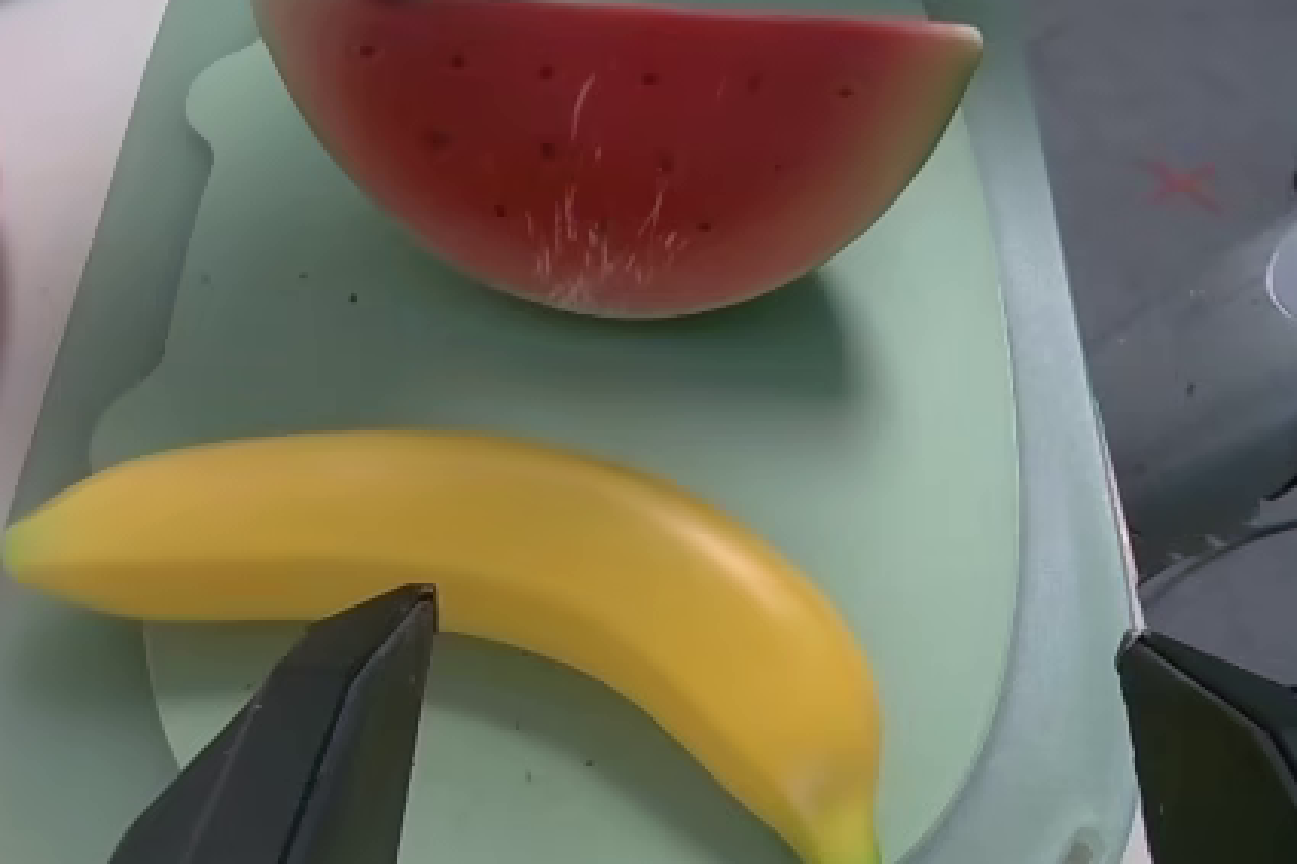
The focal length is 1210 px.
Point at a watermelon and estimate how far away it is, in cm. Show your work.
Location: (599, 157)
Opposite edges: (318, 139), (912, 177)
Size in pixels = sqrt((912 - 318)**2 + (177 - 139)**2) = 595 px
True size ~ 12.2 cm
Distance from the camera = focal length * true size / size in pixels = 1210 * 12.2 / 595 = 24.8 cm
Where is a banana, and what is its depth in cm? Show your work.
Location: (578, 560)
Opposite edges: (158, 453), (877, 761)
Size in pixels = sqrt((877 - 158)**2 + (761 - 453)**2) = 782 px
True size ~ 14.0 cm
Distance from the camera = focal length * true size / size in pixels = 1210 * 14.0 / 782 = 21.7 cm
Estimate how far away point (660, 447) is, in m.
0.258
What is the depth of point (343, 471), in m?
0.216
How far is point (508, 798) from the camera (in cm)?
22.3
